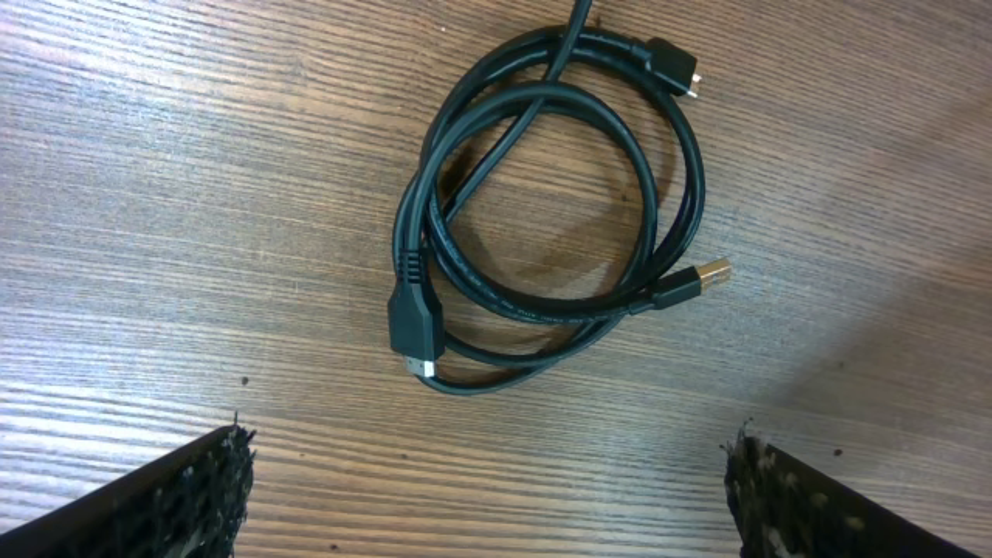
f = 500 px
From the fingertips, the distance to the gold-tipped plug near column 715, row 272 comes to five inches.
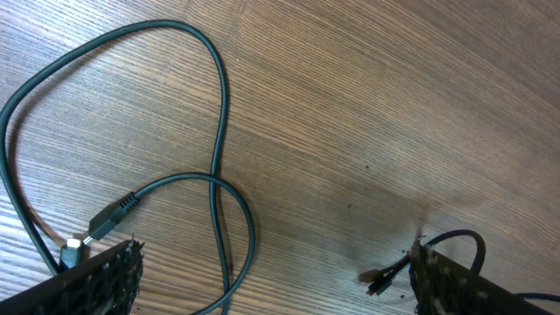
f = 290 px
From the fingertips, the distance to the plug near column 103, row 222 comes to seven inches.
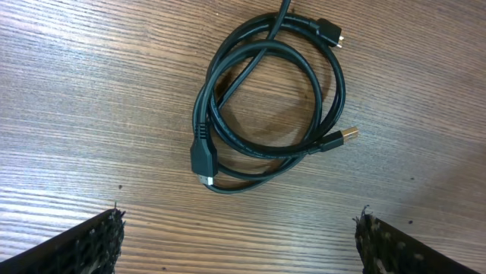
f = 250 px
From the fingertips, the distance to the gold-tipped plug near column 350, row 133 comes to five inches.
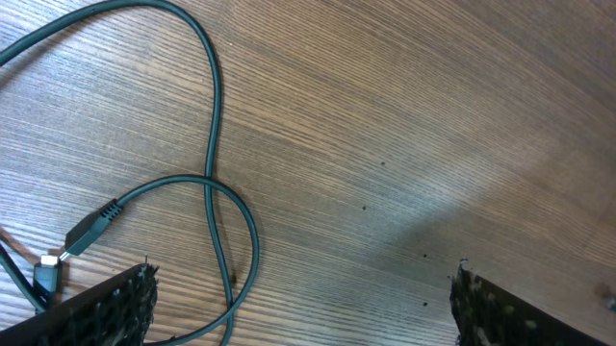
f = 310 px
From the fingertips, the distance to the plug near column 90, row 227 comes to seven inches.
